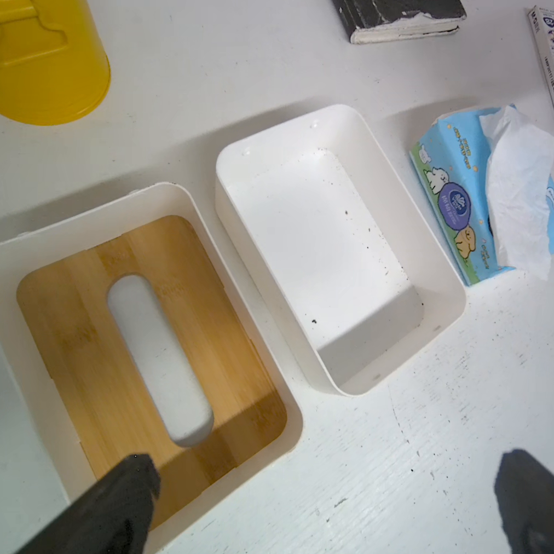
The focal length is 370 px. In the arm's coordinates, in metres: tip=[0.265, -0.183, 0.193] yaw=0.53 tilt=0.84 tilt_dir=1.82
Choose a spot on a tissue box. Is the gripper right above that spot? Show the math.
Tissue box: pixel (333, 243)
Spot straight below the gripper: (252, 422)
Error right in the image ~ 0.060 m
Error up in the image ~ 0.132 m
Image right, in the arm's axes = (cos(yaw), sin(yaw)) = (cos(0.53), sin(0.53)) = (0.863, 0.506)
Image up, in the arm's axes = (-sin(yaw), cos(yaw)) = (-0.506, 0.863)
Move = error right * image right + error up * image up = 0.060 * (0.863, 0.506) + 0.132 * (-0.506, 0.863) = (-0.015, 0.144) m
Target = tip + move = (0.265, -0.183) + (-0.015, 0.144) = (0.250, -0.039) m
Distance to move = sqrt((-0.015)**2 + 0.144**2) = 0.145 m
Lined up (within 0.02 m)? 0.145 >= 0.02, so no
